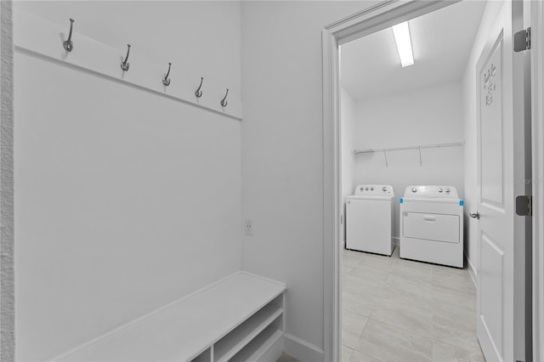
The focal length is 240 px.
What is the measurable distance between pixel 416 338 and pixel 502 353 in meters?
0.56

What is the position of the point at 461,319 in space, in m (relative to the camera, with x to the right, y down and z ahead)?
(1.43, 1.05, 1.79)

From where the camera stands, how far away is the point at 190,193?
1.38 m

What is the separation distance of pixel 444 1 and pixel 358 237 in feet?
9.92

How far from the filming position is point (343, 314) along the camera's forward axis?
190 cm

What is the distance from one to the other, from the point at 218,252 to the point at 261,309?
444mm

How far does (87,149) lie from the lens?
982 mm

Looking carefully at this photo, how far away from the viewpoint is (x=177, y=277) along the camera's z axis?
130 centimetres

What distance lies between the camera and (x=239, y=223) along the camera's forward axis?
66.6 inches

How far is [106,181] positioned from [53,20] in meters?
0.64

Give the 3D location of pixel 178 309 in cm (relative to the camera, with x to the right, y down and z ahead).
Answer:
(-49, 67, 124)

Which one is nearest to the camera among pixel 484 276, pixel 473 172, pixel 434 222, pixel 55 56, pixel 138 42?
pixel 55 56

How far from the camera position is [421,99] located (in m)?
3.69

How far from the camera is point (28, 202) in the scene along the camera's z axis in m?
0.84

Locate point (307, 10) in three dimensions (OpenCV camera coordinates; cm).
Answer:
(21, -102, 141)

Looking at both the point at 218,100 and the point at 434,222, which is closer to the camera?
the point at 218,100

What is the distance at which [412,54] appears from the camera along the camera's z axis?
275 cm

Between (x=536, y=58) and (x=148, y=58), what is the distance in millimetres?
1630

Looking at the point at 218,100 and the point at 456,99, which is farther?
the point at 456,99

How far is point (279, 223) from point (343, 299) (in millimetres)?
1181

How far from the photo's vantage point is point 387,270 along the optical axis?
2799mm

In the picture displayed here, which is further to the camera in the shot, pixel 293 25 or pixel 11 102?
pixel 293 25

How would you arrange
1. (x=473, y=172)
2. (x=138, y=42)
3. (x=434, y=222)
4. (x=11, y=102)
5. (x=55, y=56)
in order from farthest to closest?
1. (x=434, y=222)
2. (x=473, y=172)
3. (x=138, y=42)
4. (x=55, y=56)
5. (x=11, y=102)
